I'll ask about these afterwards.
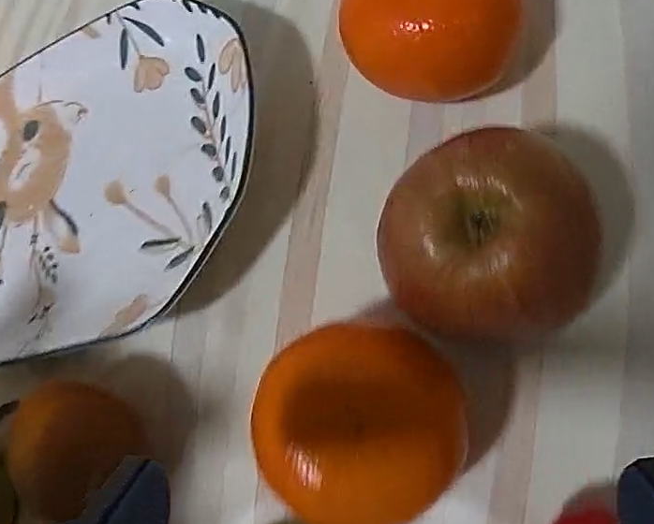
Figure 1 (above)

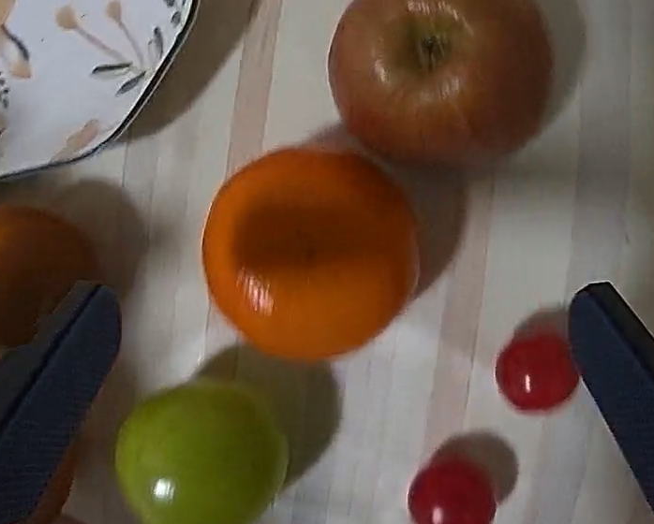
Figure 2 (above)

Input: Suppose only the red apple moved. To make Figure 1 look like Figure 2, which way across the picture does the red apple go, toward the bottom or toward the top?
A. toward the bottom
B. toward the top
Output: B. toward the top
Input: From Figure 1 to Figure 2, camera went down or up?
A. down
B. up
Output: A. down
